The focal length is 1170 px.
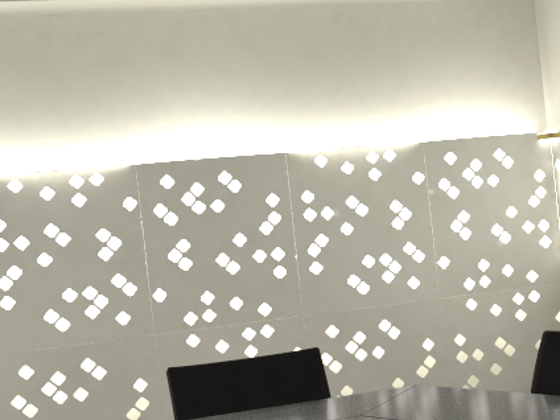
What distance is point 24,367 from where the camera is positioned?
176 inches

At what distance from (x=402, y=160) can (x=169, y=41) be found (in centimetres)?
105

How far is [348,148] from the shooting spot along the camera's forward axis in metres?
4.77

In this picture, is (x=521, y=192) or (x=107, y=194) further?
(x=521, y=192)

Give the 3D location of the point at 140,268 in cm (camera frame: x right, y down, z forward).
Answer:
(-53, 22, 448)

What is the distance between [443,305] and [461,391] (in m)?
2.18

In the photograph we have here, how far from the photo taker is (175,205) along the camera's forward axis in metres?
4.53

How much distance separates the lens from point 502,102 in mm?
5105

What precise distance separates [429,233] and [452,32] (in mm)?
904

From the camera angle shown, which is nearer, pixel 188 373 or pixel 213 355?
pixel 188 373

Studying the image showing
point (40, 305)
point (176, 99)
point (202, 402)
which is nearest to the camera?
point (202, 402)

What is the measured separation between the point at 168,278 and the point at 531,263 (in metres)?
1.57

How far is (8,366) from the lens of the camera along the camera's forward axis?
14.2ft

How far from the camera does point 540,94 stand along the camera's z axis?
5.16 m

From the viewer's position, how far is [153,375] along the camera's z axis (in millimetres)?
4469

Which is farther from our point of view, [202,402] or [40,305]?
[40,305]

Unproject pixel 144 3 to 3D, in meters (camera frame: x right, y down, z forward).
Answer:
(-0.51, -0.79, 4.56)

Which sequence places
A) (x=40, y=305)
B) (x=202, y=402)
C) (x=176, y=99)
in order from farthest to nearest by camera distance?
(x=176, y=99), (x=40, y=305), (x=202, y=402)

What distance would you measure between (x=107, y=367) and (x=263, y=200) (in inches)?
34.8

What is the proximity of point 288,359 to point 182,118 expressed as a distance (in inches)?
72.1

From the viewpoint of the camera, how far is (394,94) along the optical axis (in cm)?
497

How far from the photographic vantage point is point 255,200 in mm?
4616

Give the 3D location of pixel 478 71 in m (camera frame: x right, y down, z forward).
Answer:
(0.87, -0.60, 5.08)
